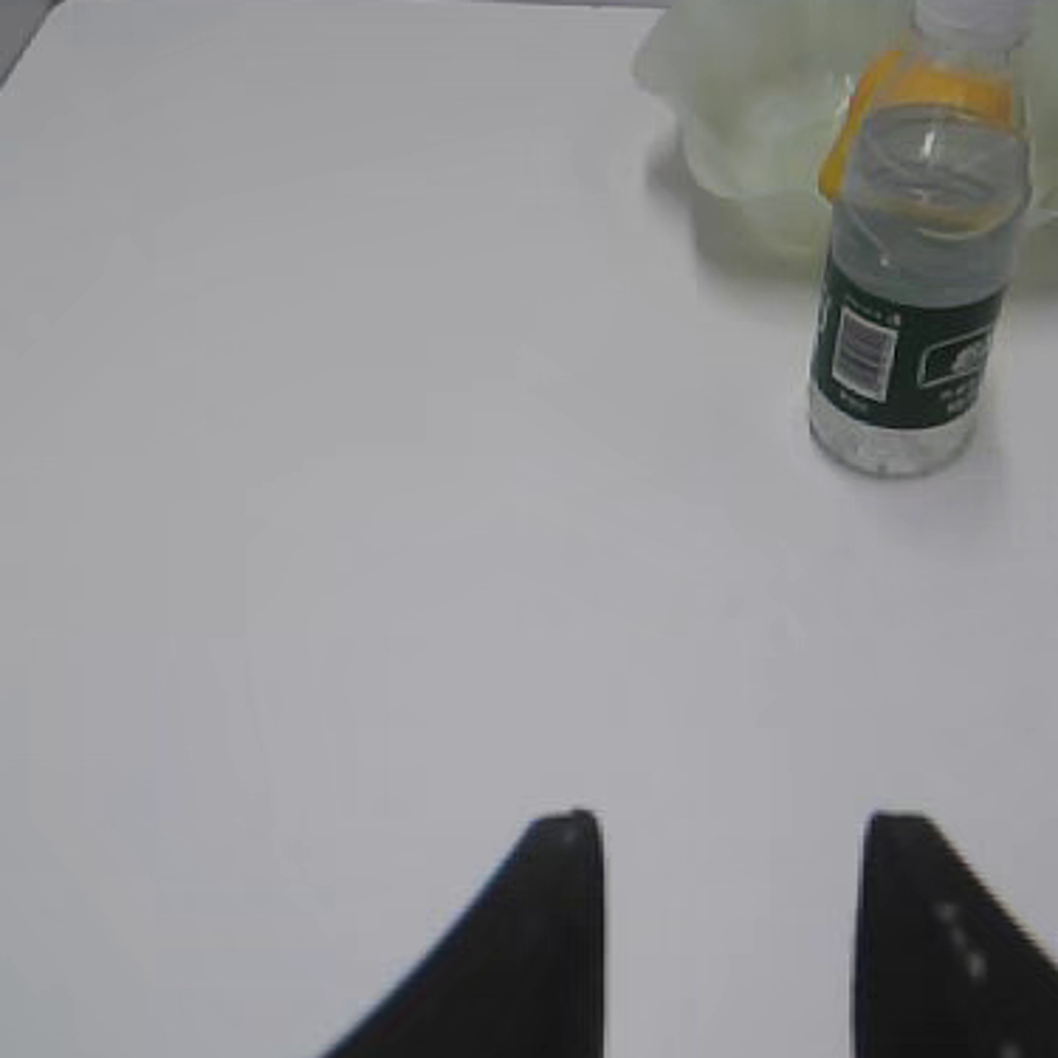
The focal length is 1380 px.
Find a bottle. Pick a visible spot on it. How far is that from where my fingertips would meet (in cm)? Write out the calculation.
Where the fingertips would meet: pixel (728, 952), depth ≈ 12.0 cm
Bottle: pixel (932, 198), depth ≈ 39.9 cm
Forward = object depth − fingertip depth = 39.9 − 12.0 = 27.9 cm
Right of the fingertips ≈ 6.5 cm
Down from the fingertips ≈ -13.4 cm
Distance = √(forward² + right² + down²) = √(27.9² + 6.5² + (-13.4)²) = 31.6 cm
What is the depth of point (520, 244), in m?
0.556
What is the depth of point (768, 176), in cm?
59.0
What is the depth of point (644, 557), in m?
0.450
